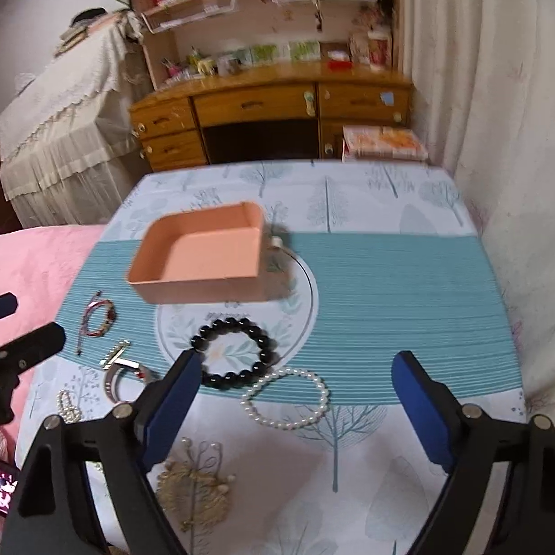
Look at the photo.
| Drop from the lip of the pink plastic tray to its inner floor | 0.04 m |
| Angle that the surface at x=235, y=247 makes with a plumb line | 88° |
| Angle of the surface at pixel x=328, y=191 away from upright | 90° |
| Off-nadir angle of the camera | 38° |
